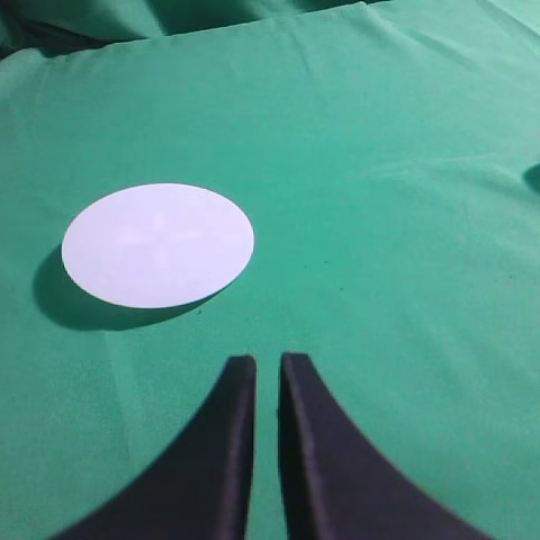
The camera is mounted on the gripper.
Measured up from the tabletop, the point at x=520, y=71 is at 0.0 cm.
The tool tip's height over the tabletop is 12.0 cm.
